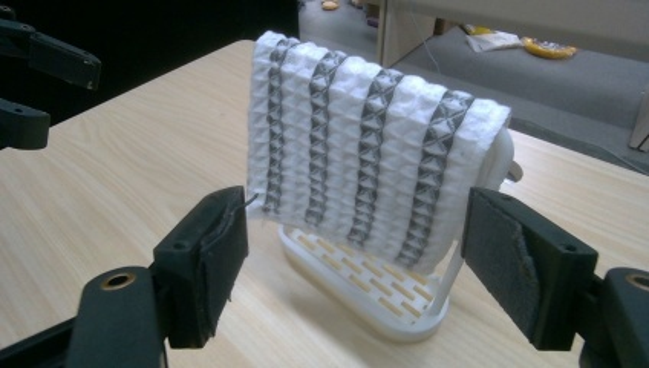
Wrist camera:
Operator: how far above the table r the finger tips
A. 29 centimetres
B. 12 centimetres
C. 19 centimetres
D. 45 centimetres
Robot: C.
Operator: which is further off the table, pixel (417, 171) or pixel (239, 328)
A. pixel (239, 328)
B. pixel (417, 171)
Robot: B.
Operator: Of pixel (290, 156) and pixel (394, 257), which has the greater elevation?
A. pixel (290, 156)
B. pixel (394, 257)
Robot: A.
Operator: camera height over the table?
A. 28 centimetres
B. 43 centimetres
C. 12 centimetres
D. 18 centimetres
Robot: A.
